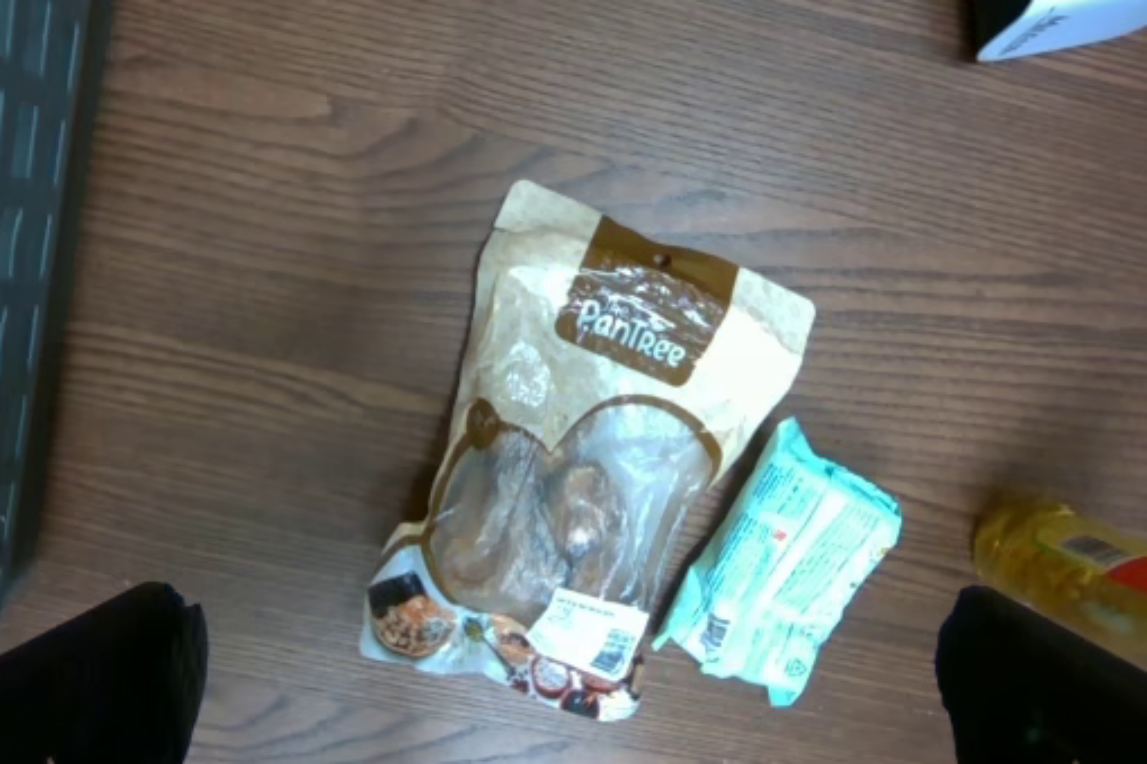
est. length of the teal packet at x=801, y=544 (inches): 5
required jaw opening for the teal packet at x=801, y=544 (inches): 3
